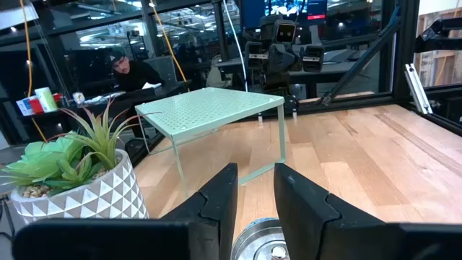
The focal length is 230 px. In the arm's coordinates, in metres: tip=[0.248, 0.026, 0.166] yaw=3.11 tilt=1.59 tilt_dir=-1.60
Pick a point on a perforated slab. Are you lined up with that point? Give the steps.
Perforated slab: at (206, 108)
Spot straight below the gripper: below the image
Error right in the image ≈ -0.071 m
Error up in the image ≈ 0.344 m
Image right, in the arm's axes = (cos(yaw), sin(yaw)) = (cos(3.11), sin(3.11)) = (-1.000, 0.032)
Image up, in the arm's axes = (-sin(yaw), cos(yaw)) = (-0.032, -1.000)
Move = error right · image right + error up · image up = -0.071 · (-1.000, 0.032) + 0.344 · (-0.032, -1.000) = (0.060, -0.346) m
New position = tip + move = (0.248, 0.026) + (0.060, -0.346) = (0.308, -0.320) m
Length of the move = √(0.060² + (-0.346)²) = 0.351 m
Lined up (within 0.02 m)? 0.351 ≥ 0.02, so no
